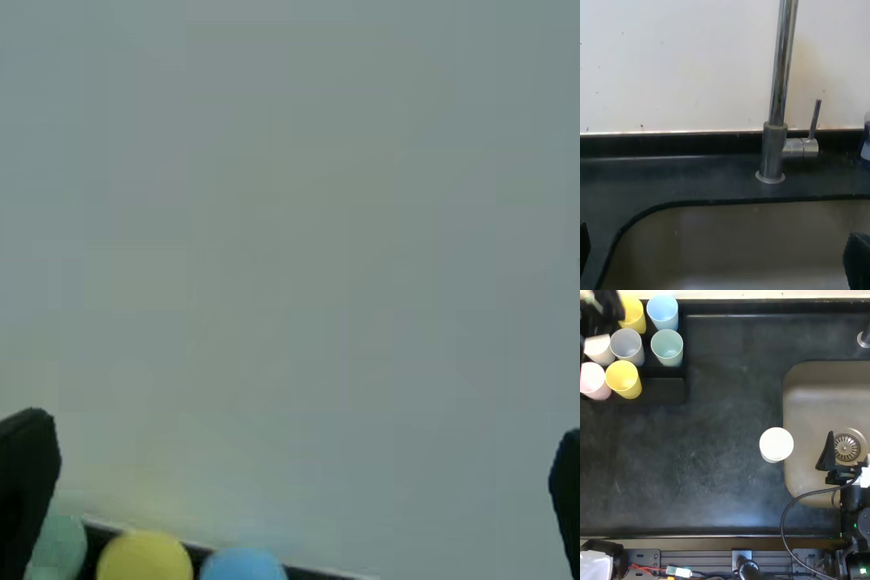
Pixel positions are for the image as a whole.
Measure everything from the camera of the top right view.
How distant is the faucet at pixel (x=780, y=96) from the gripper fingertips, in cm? 33.0 centimetres.
